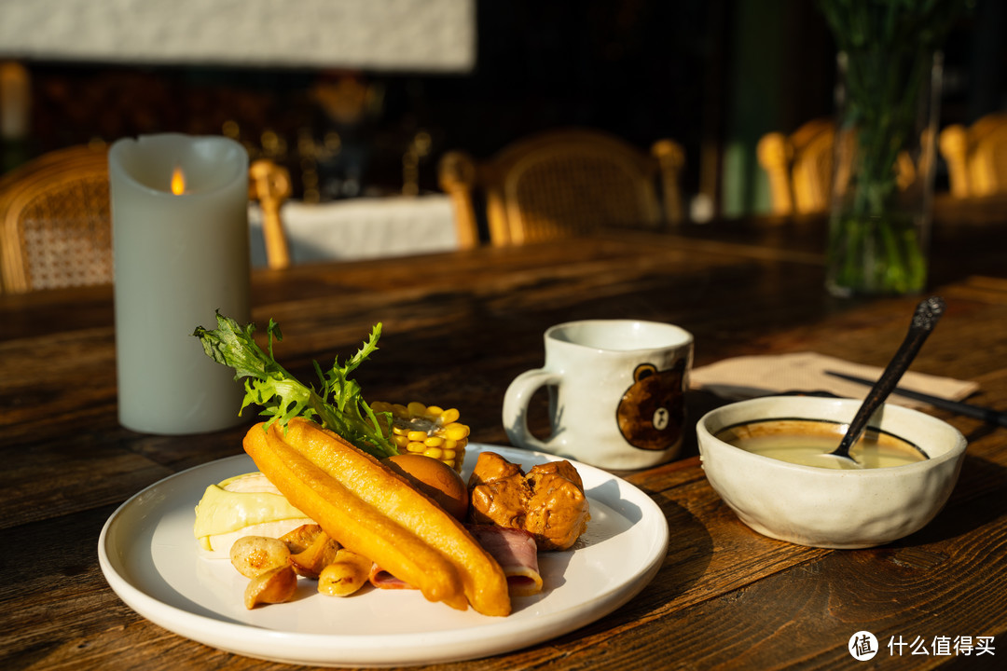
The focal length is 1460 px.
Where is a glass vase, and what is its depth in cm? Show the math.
Pixel: (882, 171)
Edges: (872, 294), (892, 52)
Span in the image = √((892 - 872)² + (294 - 52)²) = 243 px
True span ≈ 21.1 cm
Distance from the camera = focal length × true span / span in the image = 1460 × 21.1 / 243 = 126.8 cm
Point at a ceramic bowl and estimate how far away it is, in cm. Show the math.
Pixel: (831, 489)
Edges: (704, 467), (954, 483)
Span in the image = √((954 - 704)² + (483 - 467)²) = 251 px
True span ≈ 12.0 cm
Distance from the camera = focal length × true span / span in the image = 1460 × 12.0 / 251 = 69.8 cm
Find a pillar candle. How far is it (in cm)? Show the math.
Pixel: (177, 277)
Edges: (173, 433), (179, 136)
Span in the image = √((179 - 173)² + (433 - 136)²) = 297 px
True span ≈ 17.3 cm
Distance from the camera = focal length × true span / span in the image = 1460 × 17.3 / 297 = 85.0 cm
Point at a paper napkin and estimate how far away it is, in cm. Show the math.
Pixel: (813, 378)
Edges: (692, 372), (978, 387)
Span in the image = √((978 - 692)² + (387 - 372)²) = 286 px
True span ≈ 19.4 cm
Distance from the camera = focal length × true span / span in the image = 1460 × 19.4 / 286 = 99.0 cm
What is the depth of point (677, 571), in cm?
69.2
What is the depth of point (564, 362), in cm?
79.9
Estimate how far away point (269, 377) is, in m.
0.696
